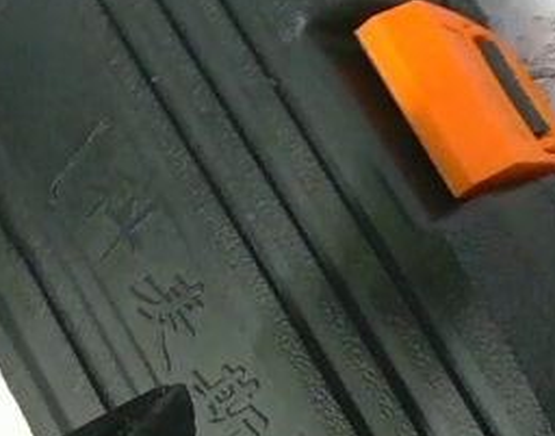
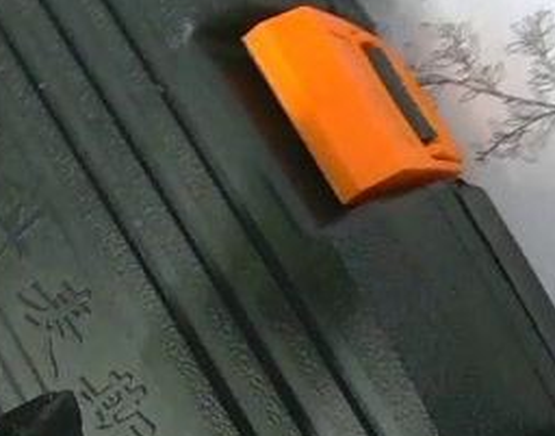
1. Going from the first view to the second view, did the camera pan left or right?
right
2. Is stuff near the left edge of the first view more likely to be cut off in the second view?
yes
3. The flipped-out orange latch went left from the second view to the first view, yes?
no
